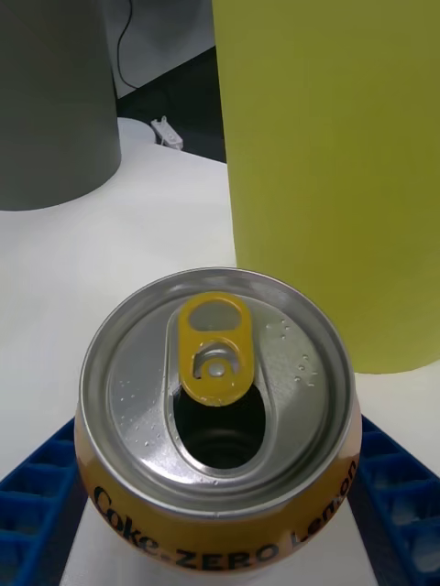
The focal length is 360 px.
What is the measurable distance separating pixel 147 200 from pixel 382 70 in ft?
0.861

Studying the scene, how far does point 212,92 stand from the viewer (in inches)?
91.91

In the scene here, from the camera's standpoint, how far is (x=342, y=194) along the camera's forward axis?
128 mm

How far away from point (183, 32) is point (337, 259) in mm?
2645

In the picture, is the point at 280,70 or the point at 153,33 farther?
the point at 153,33

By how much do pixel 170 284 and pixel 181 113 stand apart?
239.4cm

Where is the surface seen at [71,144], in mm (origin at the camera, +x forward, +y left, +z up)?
(302, 122, 129)

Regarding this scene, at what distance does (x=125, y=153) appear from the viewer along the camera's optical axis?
1.290 ft

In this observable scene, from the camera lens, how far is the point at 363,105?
103 mm

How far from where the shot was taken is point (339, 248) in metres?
0.146

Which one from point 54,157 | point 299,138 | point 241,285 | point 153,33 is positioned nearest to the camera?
point 241,285

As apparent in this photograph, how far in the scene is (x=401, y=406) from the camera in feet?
0.633

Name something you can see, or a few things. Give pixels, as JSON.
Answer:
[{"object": "can", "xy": [219, 403]}]

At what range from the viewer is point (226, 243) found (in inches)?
11.34

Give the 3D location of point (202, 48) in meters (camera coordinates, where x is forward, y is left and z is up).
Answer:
(2.395, 0.096, 1.664)

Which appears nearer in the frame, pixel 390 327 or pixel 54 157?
pixel 390 327

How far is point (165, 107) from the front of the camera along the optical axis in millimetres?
2254

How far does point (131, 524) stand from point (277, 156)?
124 mm
